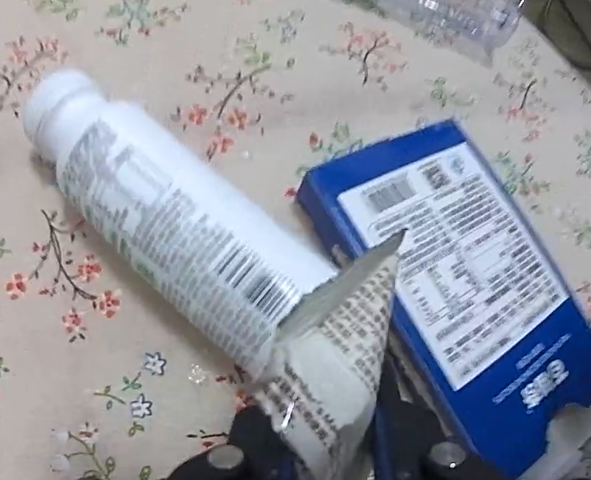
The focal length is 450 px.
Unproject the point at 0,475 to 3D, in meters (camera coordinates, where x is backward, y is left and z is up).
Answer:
(-0.135, 0.121, -0.092)

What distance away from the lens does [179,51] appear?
0.740 ft

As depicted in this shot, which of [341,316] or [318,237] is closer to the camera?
[341,316]

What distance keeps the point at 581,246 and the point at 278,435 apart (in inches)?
9.09

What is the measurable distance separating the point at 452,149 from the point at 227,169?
0.108 m

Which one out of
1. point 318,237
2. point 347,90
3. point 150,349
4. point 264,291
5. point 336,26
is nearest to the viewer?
point 264,291

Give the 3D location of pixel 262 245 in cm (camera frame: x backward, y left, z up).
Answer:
(-14.6, 1.1, -0.2)

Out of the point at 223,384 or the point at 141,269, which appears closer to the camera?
the point at 141,269

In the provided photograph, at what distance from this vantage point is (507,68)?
0.938 feet

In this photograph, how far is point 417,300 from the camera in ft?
0.564

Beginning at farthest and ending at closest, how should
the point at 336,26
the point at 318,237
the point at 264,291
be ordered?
1. the point at 336,26
2. the point at 318,237
3. the point at 264,291

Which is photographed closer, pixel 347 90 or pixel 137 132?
pixel 137 132

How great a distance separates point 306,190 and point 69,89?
0.360ft

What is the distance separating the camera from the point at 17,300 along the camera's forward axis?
0.164 m

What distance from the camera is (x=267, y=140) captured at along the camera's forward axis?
0.218 metres

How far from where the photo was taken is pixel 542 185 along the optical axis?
0.806 feet

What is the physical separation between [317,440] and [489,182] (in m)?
0.162

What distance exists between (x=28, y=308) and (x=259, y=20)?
0.654 feet

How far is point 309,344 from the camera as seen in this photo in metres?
0.098

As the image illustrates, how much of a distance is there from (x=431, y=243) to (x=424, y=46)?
0.525ft

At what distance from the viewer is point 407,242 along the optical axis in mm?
181

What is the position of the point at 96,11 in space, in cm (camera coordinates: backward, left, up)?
(-22.4, 11.9, 13.4)

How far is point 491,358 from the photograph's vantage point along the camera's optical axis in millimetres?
168
